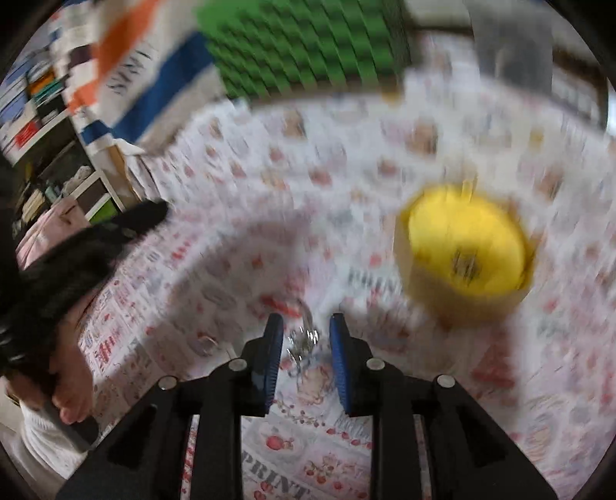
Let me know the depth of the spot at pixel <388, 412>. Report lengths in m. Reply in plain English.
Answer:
Around 0.054 meters.
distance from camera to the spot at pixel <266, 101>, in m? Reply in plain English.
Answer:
I'd say 0.209 meters.
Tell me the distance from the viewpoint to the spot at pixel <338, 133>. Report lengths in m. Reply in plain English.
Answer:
0.205 meters or so.
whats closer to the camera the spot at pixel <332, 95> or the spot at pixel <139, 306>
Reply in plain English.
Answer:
I'd say the spot at pixel <332, 95>.
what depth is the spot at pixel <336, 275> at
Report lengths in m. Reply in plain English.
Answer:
That's 0.198 meters.
